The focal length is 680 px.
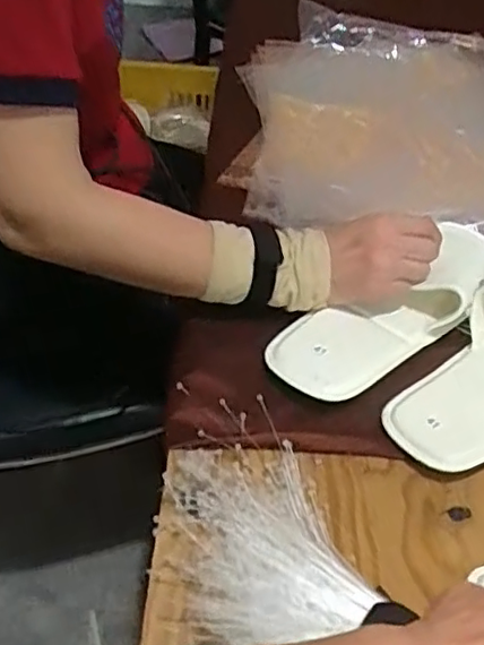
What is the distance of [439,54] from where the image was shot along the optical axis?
946mm

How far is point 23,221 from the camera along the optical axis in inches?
20.32

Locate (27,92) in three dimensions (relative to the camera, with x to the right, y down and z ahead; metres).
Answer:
(-0.155, -0.167, 0.500)

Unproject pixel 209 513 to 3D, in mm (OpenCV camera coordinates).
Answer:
(-21, 126, 453)

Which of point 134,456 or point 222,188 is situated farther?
point 134,456

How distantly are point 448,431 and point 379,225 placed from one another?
0.181 m

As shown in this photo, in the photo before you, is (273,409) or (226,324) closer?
(273,409)

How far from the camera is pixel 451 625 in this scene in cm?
30.4

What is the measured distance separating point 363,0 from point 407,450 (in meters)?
1.108

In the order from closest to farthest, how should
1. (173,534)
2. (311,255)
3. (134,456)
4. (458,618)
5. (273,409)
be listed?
(458,618) → (173,534) → (273,409) → (311,255) → (134,456)

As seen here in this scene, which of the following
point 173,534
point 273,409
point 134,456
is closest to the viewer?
point 173,534

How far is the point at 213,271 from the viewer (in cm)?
54.8

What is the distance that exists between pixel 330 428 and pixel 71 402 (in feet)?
1.084

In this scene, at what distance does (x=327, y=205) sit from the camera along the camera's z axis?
71.4 cm

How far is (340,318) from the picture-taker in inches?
23.58

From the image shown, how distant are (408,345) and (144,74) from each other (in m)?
1.046

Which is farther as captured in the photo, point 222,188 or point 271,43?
point 271,43

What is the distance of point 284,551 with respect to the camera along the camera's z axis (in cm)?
43.6

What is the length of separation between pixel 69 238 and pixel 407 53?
2.106 feet

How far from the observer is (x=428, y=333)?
0.590 meters

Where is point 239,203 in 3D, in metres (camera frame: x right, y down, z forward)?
(-0.002, -0.132, 0.749)

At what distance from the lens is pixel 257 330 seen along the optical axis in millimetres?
590

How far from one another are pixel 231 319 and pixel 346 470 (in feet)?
0.588
